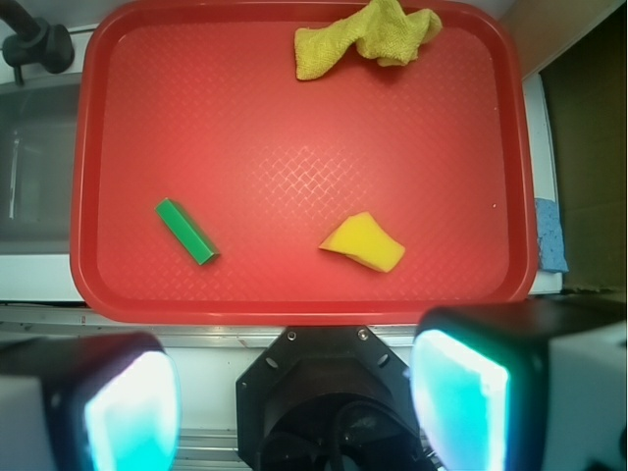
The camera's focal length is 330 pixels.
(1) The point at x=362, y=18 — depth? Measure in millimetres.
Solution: 256 mm
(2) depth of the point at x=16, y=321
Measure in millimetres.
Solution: 281 mm
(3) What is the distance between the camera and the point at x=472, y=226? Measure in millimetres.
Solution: 288 mm
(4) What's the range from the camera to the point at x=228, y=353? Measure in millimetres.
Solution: 283 mm
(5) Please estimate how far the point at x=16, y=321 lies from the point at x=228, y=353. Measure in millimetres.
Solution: 205 mm
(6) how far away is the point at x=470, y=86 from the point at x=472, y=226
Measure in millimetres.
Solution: 134 mm
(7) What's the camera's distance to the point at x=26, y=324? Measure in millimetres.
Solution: 280 mm
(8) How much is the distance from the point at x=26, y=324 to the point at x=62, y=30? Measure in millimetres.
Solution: 284 mm
